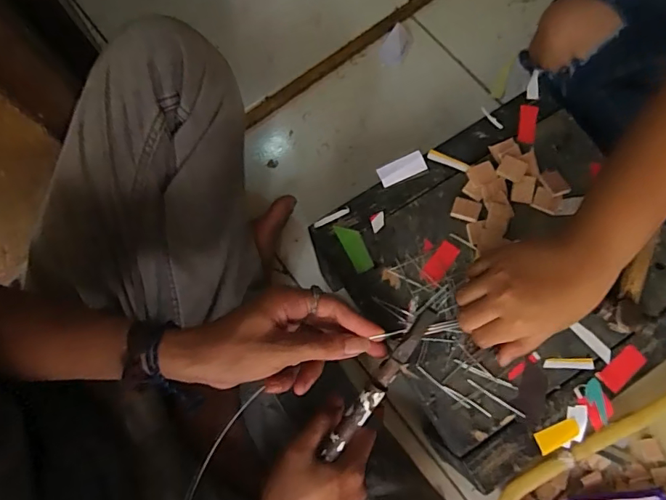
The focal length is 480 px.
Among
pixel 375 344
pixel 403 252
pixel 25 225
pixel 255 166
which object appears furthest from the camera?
pixel 255 166

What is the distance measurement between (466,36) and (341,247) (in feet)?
1.557

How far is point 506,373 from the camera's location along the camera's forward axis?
40.1 centimetres

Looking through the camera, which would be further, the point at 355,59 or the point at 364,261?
the point at 355,59

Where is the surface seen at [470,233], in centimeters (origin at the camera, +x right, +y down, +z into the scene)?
(12.7, -1.5, 43.3)

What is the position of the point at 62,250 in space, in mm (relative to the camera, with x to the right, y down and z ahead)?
(-267, 0, 481)

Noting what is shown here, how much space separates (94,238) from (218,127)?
0.535 ft

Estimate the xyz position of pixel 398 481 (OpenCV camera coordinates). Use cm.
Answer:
(6.5, 22.9, 47.3)

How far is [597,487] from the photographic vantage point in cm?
54.0

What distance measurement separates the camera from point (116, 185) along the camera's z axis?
1.511 feet

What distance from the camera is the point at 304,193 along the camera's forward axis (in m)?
0.675

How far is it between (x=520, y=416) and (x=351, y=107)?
1.590 ft

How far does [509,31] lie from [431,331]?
53.2cm

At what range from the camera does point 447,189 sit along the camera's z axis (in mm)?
448

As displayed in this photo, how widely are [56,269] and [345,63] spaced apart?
48.3 centimetres

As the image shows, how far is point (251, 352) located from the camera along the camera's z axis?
356 millimetres

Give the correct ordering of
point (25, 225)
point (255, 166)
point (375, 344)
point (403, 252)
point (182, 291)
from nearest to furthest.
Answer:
1. point (375, 344)
2. point (403, 252)
3. point (182, 291)
4. point (25, 225)
5. point (255, 166)

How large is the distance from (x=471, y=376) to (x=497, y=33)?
553 mm

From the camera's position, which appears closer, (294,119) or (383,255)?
(383,255)

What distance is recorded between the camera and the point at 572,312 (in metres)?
0.344

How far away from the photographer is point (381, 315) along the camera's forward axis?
421mm

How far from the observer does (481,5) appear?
28.82 inches
